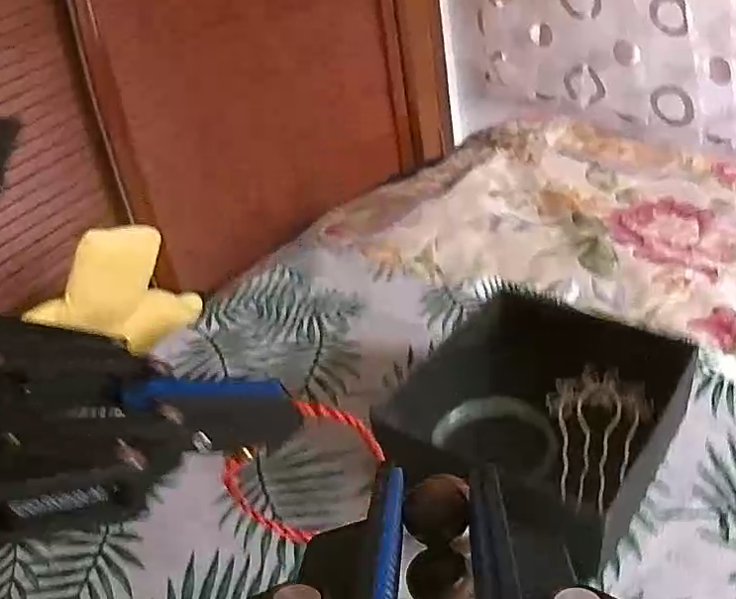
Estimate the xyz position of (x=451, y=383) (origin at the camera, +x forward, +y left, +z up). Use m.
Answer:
(0.342, -0.047, -0.047)

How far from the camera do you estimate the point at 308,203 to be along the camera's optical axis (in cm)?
126.5

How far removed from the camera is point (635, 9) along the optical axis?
172.2 centimetres

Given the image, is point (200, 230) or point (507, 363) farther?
point (200, 230)

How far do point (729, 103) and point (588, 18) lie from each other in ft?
1.84

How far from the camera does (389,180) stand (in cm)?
135.3

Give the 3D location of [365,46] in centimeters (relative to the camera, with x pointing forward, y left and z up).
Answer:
(126.0, 1.6, 55.5)

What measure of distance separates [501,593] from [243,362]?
1.264 ft

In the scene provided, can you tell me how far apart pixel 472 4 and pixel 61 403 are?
229.8 cm

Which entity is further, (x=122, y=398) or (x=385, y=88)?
(x=385, y=88)

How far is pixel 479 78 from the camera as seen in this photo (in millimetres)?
2267

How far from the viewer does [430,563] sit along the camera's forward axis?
0.375 ft

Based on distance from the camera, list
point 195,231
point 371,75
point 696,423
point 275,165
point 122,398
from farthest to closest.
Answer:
point 371,75, point 275,165, point 195,231, point 696,423, point 122,398

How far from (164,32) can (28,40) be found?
23.4 centimetres

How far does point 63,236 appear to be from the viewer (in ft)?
2.96

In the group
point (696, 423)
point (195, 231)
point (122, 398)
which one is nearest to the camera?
point (122, 398)

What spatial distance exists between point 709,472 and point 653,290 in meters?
0.66

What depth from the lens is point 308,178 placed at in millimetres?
1250

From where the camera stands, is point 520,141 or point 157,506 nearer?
point 157,506

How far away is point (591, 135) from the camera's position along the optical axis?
1.36 meters

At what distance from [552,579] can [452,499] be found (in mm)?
32

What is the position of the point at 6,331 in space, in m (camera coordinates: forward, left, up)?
(0.198, 0.135, -0.010)

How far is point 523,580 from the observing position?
0.275ft
